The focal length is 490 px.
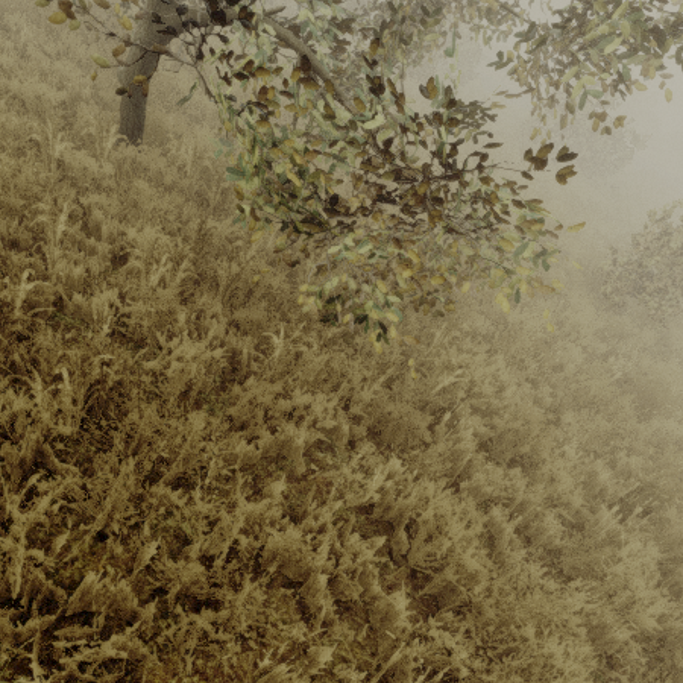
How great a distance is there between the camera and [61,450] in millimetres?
3092

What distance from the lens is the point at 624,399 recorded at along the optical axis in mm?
5877

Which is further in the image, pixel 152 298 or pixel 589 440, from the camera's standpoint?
pixel 589 440

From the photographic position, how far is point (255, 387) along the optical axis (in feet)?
12.8

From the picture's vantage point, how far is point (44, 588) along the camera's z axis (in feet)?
7.62

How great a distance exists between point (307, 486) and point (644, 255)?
7.85 m

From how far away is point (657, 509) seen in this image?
17.6 ft

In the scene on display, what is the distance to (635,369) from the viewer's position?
24.8 ft

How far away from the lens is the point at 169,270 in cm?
410

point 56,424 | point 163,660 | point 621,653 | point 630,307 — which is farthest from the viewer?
point 630,307

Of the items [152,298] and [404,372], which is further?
[404,372]

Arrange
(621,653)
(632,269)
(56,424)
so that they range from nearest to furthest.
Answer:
(56,424) → (621,653) → (632,269)

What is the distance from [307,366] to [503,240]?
5.83 feet

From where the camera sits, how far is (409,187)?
12.6ft

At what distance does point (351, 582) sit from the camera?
3.01 metres

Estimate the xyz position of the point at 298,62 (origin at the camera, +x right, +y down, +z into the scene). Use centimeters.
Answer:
(-39, -237, 427)

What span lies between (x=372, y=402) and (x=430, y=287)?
121cm

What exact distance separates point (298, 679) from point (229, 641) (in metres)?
0.41

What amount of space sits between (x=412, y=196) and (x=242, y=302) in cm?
193

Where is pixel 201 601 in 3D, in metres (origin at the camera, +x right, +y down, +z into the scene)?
(-0.86, 1.59, 2.81)

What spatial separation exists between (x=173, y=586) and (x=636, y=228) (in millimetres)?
16033

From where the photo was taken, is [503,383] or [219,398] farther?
[503,383]

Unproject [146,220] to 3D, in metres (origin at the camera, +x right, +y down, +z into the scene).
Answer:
(-2.00, -1.21, 4.86)
